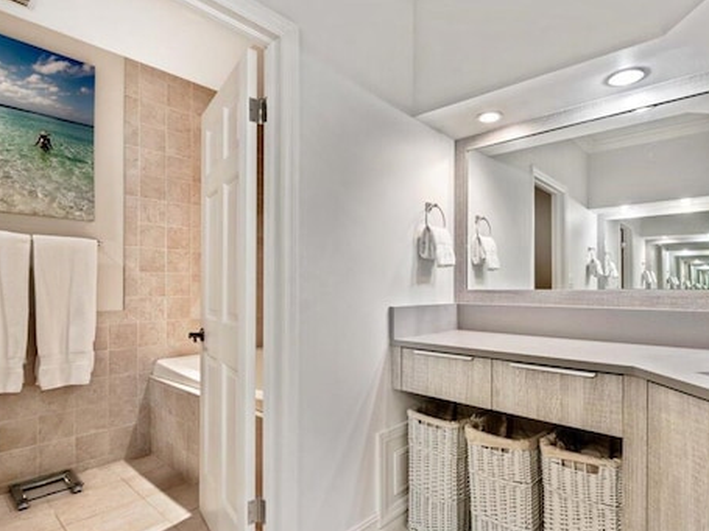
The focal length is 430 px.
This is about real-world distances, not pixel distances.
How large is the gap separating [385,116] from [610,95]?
1.02 meters

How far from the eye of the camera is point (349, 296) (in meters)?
1.79

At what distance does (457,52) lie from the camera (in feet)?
6.66

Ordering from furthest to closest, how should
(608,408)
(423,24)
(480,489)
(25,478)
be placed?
(25,478)
(423,24)
(480,489)
(608,408)

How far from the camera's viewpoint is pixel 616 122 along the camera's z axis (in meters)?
1.83

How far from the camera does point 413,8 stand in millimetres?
2229

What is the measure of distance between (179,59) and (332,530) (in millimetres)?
2087

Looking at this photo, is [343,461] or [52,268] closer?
[343,461]

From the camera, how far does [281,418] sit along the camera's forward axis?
1.55 m

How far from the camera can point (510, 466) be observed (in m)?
1.56

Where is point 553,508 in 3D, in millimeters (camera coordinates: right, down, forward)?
(726, 882, 1437)

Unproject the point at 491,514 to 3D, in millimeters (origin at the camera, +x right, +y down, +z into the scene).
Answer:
(551, 993, 1607)

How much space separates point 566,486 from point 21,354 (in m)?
2.72

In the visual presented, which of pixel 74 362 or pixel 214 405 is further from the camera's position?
pixel 74 362

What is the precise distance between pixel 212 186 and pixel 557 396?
5.56 ft

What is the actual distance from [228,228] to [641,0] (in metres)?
1.76

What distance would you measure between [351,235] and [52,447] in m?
2.27

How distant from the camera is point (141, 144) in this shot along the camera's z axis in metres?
3.09

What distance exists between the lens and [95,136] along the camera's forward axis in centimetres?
289

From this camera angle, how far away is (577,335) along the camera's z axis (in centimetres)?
190

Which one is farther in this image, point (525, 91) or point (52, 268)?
point (52, 268)

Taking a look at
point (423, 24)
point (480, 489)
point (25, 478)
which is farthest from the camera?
point (25, 478)

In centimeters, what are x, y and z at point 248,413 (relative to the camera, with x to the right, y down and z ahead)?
(-37, 53, 157)
